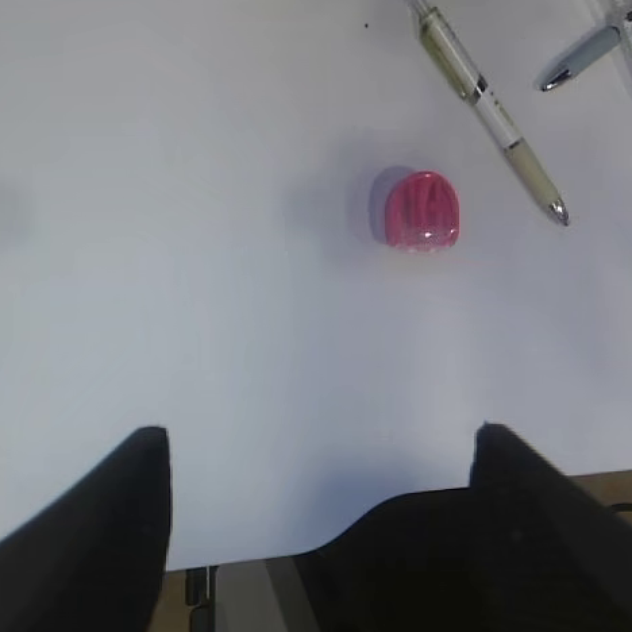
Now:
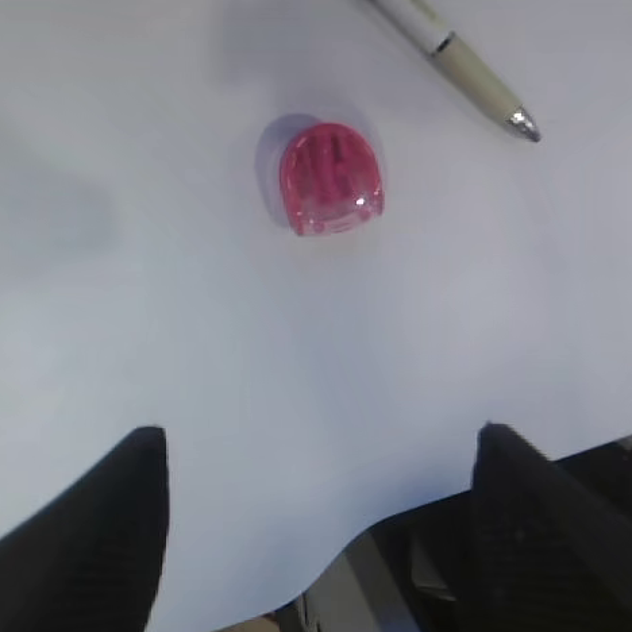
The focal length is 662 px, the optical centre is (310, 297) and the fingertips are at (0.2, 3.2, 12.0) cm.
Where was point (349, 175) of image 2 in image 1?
[437, 212]
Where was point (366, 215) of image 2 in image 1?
[442, 244]
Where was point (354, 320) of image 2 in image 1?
[413, 324]
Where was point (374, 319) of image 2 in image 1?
[428, 326]
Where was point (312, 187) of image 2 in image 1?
[409, 214]
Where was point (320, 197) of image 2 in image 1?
[414, 223]
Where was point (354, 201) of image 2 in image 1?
[437, 230]
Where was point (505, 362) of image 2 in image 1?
[518, 383]
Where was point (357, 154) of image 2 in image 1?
[447, 199]
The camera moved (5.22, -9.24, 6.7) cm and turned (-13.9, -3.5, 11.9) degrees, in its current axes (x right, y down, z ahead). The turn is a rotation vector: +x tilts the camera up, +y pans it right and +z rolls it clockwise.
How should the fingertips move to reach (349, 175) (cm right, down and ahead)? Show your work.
In image 1: (437, 212)
Lens distortion: small
With the camera's turn undone = (437, 212) rotated by (13.9, 3.5, -11.9) degrees = (450, 7)
Parallax in y = 7 - 175 = -168 px
Pixels from centre = 7 - 297 = -290 px
Depth = (focal length × move down - pixels from centre × move ahead) / parallax = (662 × (-9.24) - (-290) × 6.7) / (-168) = (-6116.88 - (-1943)) / (-168) = -4173.88 / (-168) = 24.8 cm
Right of the camera = (x - centre x) × depth / focal length = (349 - 310) × 24.8 / 662 = 1.5 cm
Down from the camera = (y - centre y) × depth / focal length = (175 - 297) × 24.8 / 662 = -4.6 cm
Offset = (right, down, depth) - fingertips = (1.5, -4.6, 24.8) - (0.2, 3.2, 12.0) = (1.3, -7.8, 12.8) cm
If I closed now, would that point be between the fingertips? no
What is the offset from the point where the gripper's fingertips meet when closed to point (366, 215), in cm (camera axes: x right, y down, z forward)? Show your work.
In image 1: (442, 244)
Lens distortion: small
With the camera's turn undone = (442, 244) rotated by (13.9, 3.5, -11.9) degrees = (461, 42)
Parallax in y = 42 - 215 = -173 px
Pixels from centre = 42 - 297 = -255 px
Depth = (focal length × move down - pixels from centre × move ahead) / parallax = (662 × (-9.24) - (-255) × 6.7) / (-173) = (-6116.88 - (-1708.5)) / (-173) = -4408.38 / (-173) = 25.5 cm
Right of the camera = (x - centre x) × depth / focal length = (366 - 310) × 25.5 / 662 = 2.2 cm
Down from the camera = (y - centre y) × depth / focal length = (215 - 297) × 25.5 / 662 = -3.2 cm
Offset = (right, down, depth) - fingertips = (2.2, -3.2, 25.5) - (0.2, 3.2, 12.0) = (2.0, -6.4, 13.5) cm
If I closed now, would that point be between the fingertips? no
